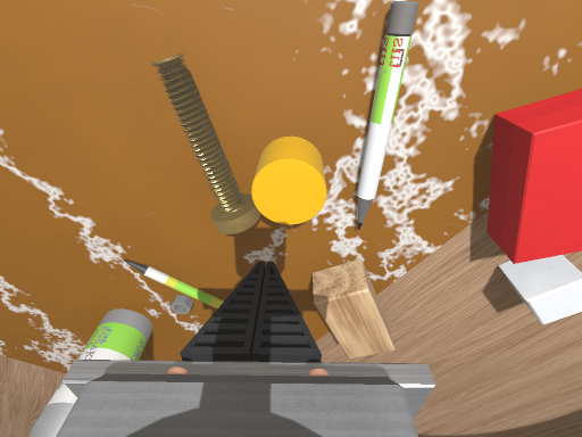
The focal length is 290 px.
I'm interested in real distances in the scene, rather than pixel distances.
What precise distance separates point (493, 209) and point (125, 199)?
249 mm

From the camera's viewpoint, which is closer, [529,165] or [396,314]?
[529,165]

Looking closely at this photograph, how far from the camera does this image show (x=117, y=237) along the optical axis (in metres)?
0.221

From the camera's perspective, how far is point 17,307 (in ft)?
0.908

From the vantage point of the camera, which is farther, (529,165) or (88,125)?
(88,125)

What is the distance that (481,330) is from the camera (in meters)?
0.278

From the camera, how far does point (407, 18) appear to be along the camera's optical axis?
0.413 ft

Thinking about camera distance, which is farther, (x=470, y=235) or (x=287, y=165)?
(x=470, y=235)

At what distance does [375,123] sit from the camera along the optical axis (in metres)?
0.154

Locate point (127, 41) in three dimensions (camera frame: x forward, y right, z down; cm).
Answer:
(14.5, -8.2, -8.9)

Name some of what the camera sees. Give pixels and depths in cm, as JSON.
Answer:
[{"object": "block", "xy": [351, 310], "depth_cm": 21.2}, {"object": "nut", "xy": [181, 307], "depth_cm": 26.2}, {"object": "cube", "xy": [547, 287], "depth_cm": 19.4}, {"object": "pen", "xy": [176, 285], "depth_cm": 24.0}, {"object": "cylinder", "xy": [289, 181], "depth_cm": 15.0}, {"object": "marker", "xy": [385, 99], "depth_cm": 14.6}]

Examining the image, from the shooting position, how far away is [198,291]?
248 mm

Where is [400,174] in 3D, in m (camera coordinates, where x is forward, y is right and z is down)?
(0.183, 0.070, -0.028)

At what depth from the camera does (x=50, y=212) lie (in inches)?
8.21

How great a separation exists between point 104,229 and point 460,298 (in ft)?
0.983

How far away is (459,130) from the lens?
0.165 metres

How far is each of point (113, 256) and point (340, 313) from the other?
0.187m
